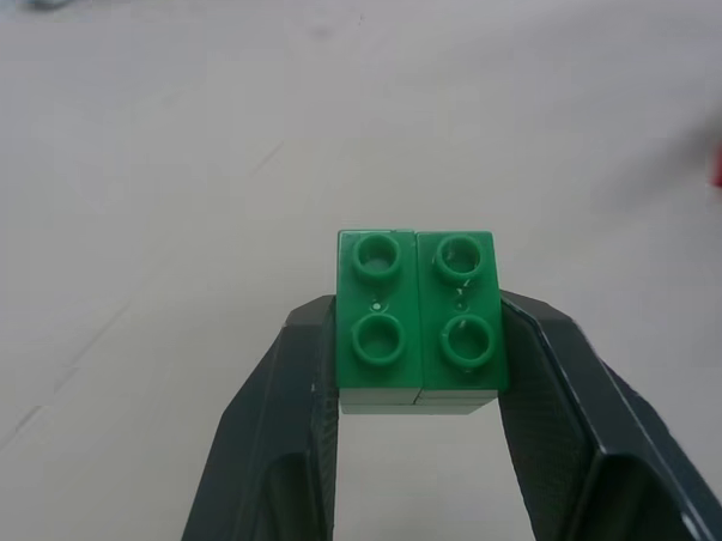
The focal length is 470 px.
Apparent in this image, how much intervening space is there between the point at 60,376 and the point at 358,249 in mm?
203

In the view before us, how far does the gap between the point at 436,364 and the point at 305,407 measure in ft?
0.098

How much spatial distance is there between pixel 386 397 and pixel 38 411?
199 mm

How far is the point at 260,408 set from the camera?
0.065 m

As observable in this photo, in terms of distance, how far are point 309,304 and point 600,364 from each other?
50mm

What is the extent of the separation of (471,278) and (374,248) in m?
0.020

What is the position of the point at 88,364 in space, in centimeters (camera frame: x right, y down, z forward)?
(-13.2, 4.5, 22.5)

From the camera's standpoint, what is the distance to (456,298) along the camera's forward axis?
0.089 metres

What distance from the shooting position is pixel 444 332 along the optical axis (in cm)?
8.4

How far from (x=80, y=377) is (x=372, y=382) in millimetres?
195

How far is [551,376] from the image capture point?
0.067m

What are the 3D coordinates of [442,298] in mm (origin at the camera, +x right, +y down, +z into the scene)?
(15, 5, 89)

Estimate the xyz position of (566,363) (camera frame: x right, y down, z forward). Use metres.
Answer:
(0.029, 0.013, 0.067)

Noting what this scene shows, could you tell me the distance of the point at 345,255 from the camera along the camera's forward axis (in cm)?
9.3

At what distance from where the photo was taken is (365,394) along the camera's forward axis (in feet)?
0.290

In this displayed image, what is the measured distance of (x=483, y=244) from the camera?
9.3 centimetres

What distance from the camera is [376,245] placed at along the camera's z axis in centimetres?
9.3

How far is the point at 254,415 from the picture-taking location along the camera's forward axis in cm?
6.4
